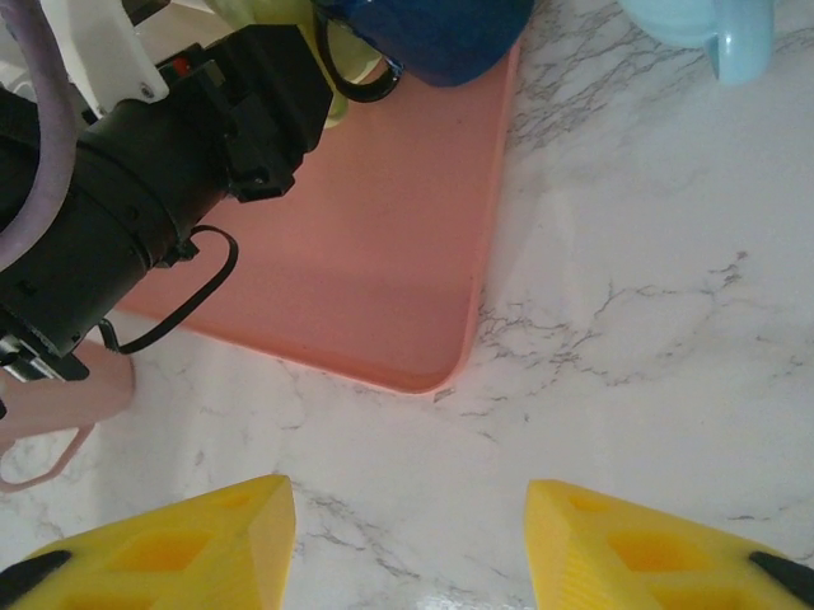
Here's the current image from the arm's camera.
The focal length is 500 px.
Would you disagree or agree with calling it a mistake to say the pink handled mug @ column 41, row 407 is right of the gripper from the camera's view?
1: agree 2: disagree
1
To drag a selection box from the center of the pink handled mug @ column 41, row 407 to the center of the light blue mug @ column 733, row 31 in top-origin pixel coordinates, would the y displacement be negative or positive?
1: positive 2: negative
2
Which gripper side, right or left, should face the light blue mug @ column 733, row 31 for a sideways push, as the camera sees it?
1: left 2: right
2
If the pink handled mug @ column 41, row 407 and the light blue mug @ column 733, row 31 were swept rightward together in the camera's view, which of the pink handled mug @ column 41, row 407 or the light blue mug @ column 733, row 31 would be at the back, liable to be bumped from behind?
1: the light blue mug 2: the pink handled mug
2
After applying np.flipud to the image, which would appear higher, the pink handled mug @ column 41, row 407 or the light blue mug @ column 733, row 31?
1: the light blue mug 2: the pink handled mug
2
